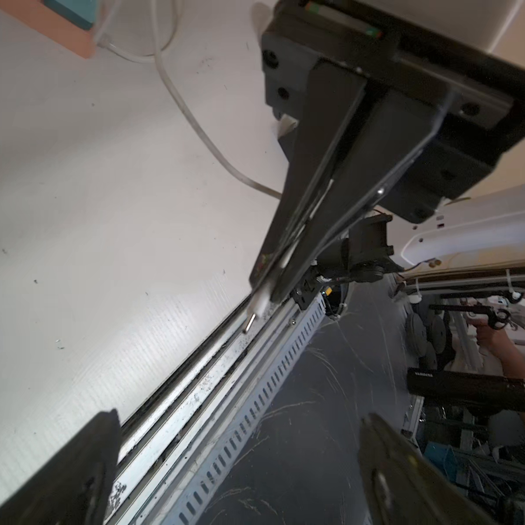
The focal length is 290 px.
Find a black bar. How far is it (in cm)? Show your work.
Location: (466, 390)
Opposite edges: (467, 406), (470, 374)
Size in the image = √((470 - 467)² + (406 - 374)²) = 32 px
Real size ≈ 6.9 cm
Distance = focal length × real size / size in the image = 290 × 6.9 / 32 = 62.5 cm
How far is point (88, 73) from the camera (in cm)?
30.8
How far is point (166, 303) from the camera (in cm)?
33.5
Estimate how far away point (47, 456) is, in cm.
24.5
